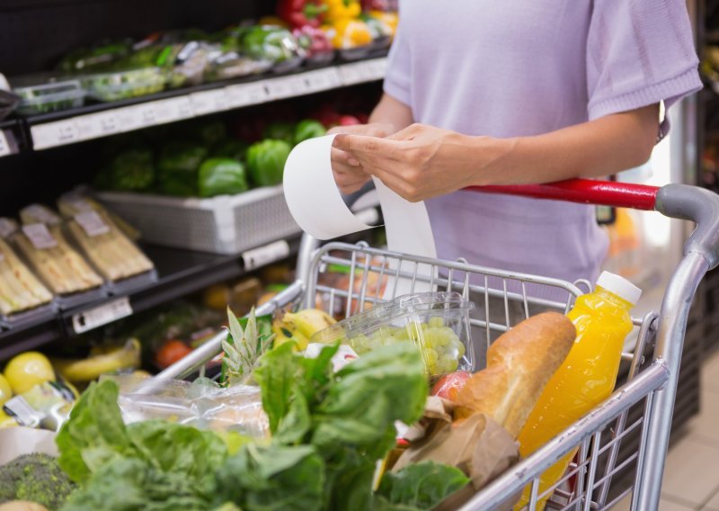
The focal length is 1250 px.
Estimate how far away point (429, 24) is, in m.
1.88
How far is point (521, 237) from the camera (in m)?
1.91
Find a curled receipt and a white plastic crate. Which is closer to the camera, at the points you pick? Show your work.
Curled receipt: pixel (340, 219), depth ≈ 158.2 cm
White plastic crate: pixel (207, 219), depth ≈ 262.3 cm
Compare the depths: 158.2 < 262.3
Closer to the camera: curled receipt
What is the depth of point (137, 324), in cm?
272.2
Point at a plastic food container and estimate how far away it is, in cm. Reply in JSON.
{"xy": [413, 327], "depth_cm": 149.4}
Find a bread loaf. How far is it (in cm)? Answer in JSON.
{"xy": [518, 371], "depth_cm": 135.3}
